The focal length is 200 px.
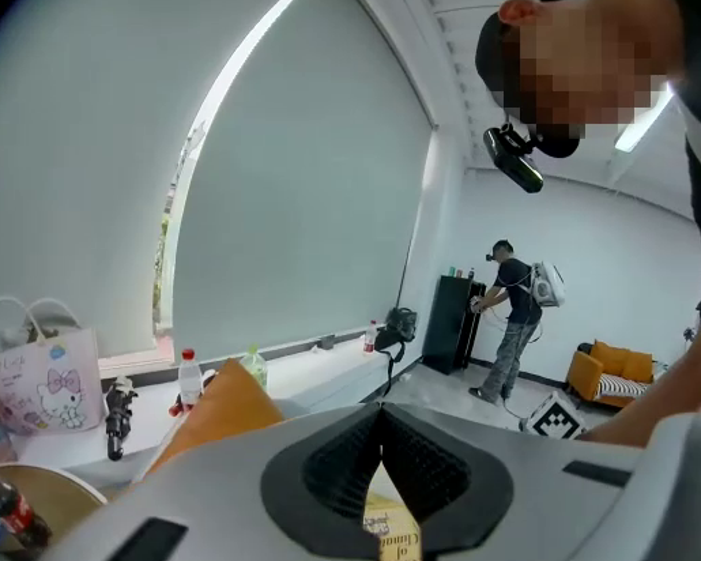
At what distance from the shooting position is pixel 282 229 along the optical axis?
2.731ft

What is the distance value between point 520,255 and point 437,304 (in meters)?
1.37

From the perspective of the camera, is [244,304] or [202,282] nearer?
[202,282]

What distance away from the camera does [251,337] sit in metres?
0.79

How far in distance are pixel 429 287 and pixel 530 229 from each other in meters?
1.73

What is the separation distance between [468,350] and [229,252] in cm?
245.6

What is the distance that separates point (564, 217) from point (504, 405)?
2.48 meters

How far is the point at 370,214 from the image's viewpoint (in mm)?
1301

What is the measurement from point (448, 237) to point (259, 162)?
206.4 centimetres

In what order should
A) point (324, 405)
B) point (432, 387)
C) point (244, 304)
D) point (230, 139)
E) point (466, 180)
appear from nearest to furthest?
1. point (230, 139)
2. point (244, 304)
3. point (324, 405)
4. point (432, 387)
5. point (466, 180)

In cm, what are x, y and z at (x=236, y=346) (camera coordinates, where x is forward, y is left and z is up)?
(73.9, 45.1, -24.8)

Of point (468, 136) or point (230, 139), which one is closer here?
point (230, 139)

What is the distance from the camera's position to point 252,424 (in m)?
0.30

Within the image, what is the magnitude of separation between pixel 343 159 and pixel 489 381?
202.0 cm

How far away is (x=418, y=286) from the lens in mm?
1854

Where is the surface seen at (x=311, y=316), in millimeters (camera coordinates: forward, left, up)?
(1045, 204, -183)

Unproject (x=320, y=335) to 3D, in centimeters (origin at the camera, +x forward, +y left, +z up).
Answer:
(113.6, 17.3, -30.9)

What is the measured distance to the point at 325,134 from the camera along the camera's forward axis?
888 millimetres

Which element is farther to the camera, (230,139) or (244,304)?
(244,304)

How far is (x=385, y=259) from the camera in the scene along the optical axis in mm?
1562

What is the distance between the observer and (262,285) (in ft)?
2.63

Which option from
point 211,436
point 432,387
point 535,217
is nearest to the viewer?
point 211,436

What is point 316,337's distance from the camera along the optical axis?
112.1 cm
